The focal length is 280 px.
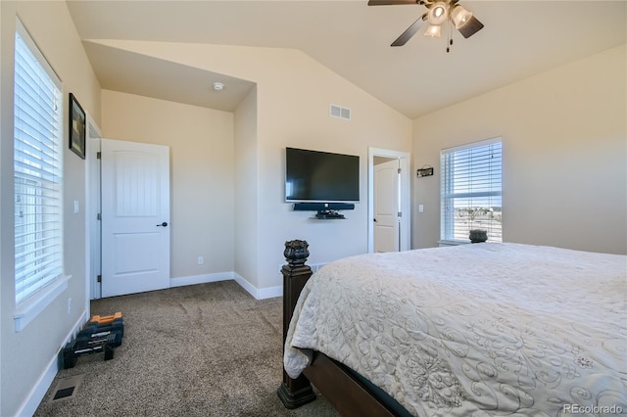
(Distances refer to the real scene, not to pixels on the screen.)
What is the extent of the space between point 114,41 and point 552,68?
4.59 metres

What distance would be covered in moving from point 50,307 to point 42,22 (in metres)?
1.86

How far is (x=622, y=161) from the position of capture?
8.57 feet

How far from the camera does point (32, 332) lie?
159cm

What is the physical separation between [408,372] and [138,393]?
5.59ft

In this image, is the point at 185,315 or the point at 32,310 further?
the point at 185,315

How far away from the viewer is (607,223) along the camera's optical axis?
2684 millimetres

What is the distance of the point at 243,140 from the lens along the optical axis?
3.94m

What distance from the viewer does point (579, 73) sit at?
9.40 ft

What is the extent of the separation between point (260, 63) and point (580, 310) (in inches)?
143

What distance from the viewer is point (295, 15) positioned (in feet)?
9.20

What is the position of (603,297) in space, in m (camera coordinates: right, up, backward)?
(0.95, -0.29, -0.91)

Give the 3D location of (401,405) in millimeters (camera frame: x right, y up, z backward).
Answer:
(296, -666, -937)

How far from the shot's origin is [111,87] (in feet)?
11.8

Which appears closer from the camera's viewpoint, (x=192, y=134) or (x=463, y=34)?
(x=463, y=34)

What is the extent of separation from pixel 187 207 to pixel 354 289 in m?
3.59

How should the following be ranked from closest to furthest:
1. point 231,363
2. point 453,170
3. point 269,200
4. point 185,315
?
point 231,363 < point 185,315 < point 269,200 < point 453,170

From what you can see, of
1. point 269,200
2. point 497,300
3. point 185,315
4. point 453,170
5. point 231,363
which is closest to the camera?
point 497,300

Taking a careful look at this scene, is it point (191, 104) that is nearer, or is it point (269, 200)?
point (269, 200)

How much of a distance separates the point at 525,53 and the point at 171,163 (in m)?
4.50

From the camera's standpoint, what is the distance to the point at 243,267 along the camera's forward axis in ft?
13.0

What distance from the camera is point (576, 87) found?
2.88m

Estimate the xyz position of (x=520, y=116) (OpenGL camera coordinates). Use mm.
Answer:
(2477, 1095, -3322)
